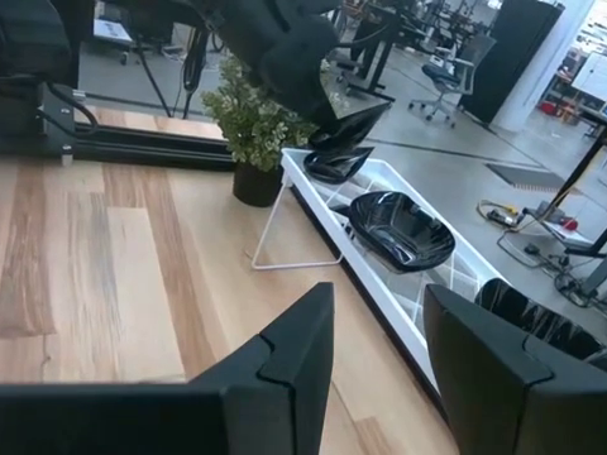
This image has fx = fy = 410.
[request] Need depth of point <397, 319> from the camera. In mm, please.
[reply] 262 mm
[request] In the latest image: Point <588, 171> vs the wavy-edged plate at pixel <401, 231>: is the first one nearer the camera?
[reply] nope
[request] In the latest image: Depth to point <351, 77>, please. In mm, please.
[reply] 4779 mm
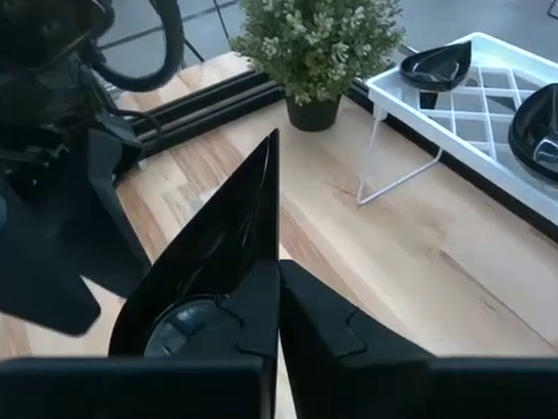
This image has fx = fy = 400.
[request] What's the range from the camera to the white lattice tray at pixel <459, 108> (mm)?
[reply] 328 mm
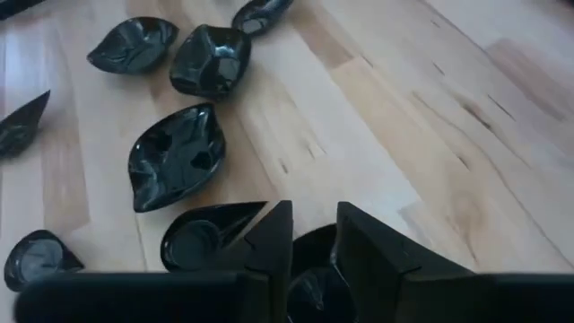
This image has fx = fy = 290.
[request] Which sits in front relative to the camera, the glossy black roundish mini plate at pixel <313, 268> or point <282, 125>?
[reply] the glossy black roundish mini plate at pixel <313, 268>
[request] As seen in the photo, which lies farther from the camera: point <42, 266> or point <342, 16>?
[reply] point <342, 16>
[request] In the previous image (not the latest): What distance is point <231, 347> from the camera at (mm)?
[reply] 60 mm
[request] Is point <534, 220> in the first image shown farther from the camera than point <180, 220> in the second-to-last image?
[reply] yep
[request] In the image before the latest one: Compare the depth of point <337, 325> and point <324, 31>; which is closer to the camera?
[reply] point <337, 325>
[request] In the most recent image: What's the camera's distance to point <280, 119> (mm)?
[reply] 272 mm
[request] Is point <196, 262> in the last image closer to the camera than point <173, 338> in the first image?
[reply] yep
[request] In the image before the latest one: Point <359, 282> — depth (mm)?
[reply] 393 mm
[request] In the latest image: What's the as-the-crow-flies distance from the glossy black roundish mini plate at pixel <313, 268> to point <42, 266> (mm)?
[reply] 226 mm
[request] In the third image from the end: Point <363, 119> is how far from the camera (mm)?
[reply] 406 mm
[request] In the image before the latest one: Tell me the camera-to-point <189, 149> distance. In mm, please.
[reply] 529 mm
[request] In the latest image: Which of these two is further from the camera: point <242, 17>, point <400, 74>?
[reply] point <242, 17>
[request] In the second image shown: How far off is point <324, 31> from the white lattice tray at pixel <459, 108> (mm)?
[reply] 149 mm
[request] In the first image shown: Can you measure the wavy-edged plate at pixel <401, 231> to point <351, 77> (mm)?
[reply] 4803 mm
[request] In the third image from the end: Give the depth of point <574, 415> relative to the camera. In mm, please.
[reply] 45 mm
